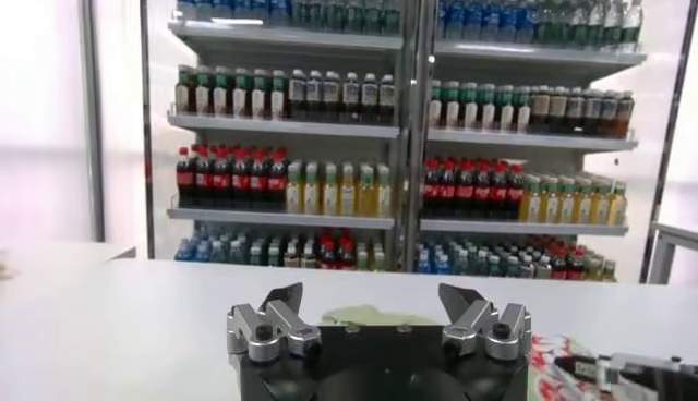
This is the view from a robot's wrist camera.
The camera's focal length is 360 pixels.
closer to camera (the surface at column 589, row 145 vs the surface at column 647, row 312)	The surface at column 647, row 312.
the shirt seen at column 365, row 315 vs the surface at column 490, row 266 farther	The surface at column 490, row 266.
viewer distance to the surface at column 236, row 81	1.4 m.
the surface at column 17, row 177 depth from viewpoint	1.9 m.
